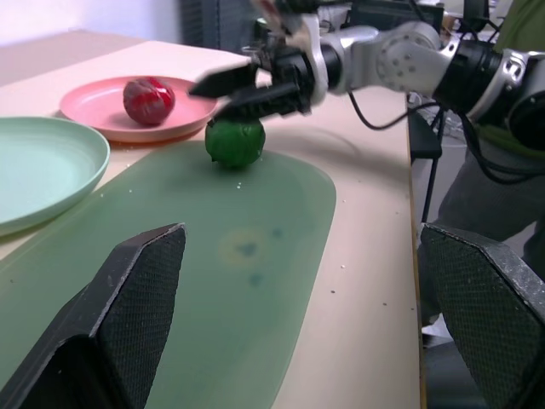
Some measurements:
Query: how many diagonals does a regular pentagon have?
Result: A pentagon has five diagonals.
Query: please estimate depth for the spot at 83,138
Result: 0.353 m
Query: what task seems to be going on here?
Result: Sorting round objects onto plates, it seems.
Query: How much distance separates the camera from the dark green ball located at 234,141?
Result: 0.327 m
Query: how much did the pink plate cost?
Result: Can't tell the plate's price from a photo.
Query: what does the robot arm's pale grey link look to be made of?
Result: Probably metal, maybe aluminium.
